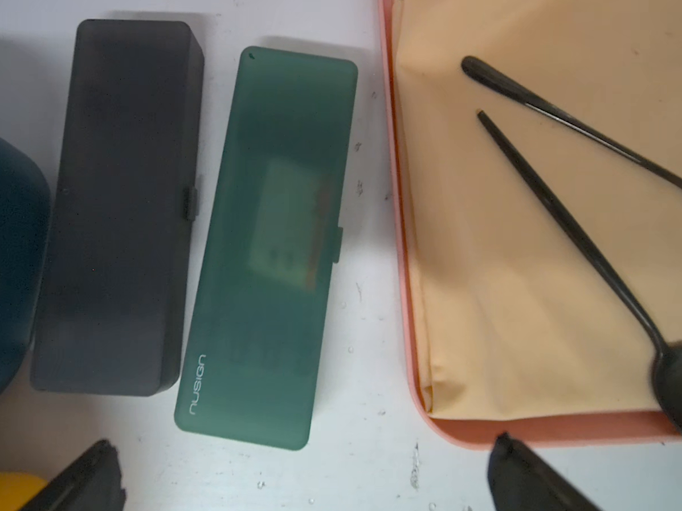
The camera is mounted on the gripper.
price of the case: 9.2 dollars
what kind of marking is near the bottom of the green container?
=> white lettering
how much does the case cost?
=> 9.2 dollars
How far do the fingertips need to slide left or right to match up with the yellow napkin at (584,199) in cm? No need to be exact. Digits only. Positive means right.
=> 16
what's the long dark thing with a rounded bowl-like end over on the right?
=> it looks like a black spoon with a long thin handle.
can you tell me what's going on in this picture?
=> two long cases, one black and one green, lie on a white surface next to a pink tray lined with a yellowish cloth and holding dark utensils.
